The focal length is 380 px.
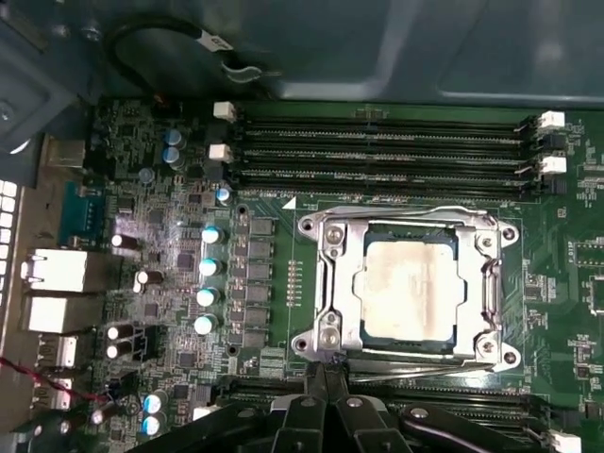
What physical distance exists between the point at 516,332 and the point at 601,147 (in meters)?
0.099

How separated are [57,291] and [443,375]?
0.563 feet

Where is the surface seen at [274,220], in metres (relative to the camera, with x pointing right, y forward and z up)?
(-0.013, 0.182, 0.006)

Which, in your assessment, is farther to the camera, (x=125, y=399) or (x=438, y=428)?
(x=125, y=399)

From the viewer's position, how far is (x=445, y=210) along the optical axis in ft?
0.580

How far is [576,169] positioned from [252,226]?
15.8 centimetres

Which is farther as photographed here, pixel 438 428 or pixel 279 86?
pixel 279 86

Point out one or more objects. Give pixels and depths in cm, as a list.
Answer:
- motherboard (558, 311): 17.1 cm
- cpu (408, 288): 16.7 cm

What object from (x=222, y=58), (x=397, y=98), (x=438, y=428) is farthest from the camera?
(x=397, y=98)

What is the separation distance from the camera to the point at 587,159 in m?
0.179

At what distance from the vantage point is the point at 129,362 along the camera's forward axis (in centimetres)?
17.7

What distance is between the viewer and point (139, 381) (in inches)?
6.91

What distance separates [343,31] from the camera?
140mm

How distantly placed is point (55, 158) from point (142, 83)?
0.168 ft

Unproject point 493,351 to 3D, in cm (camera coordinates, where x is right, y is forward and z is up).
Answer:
(8.5, 16.4, -5.3)

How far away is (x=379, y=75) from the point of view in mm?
168

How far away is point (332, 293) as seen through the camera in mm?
172

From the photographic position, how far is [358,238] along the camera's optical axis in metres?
0.173
